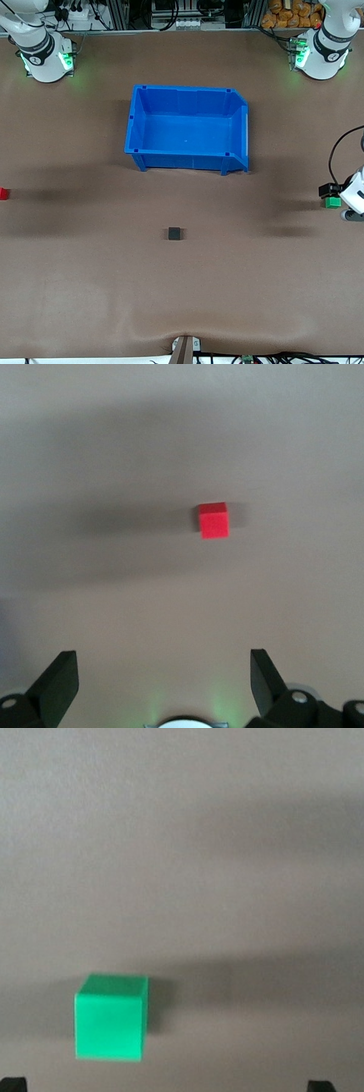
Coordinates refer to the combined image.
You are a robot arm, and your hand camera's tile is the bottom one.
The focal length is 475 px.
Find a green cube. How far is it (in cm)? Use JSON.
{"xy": [110, 1018], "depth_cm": 22.8}
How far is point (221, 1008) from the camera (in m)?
0.258
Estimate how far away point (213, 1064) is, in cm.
26.6
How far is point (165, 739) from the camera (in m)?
0.228
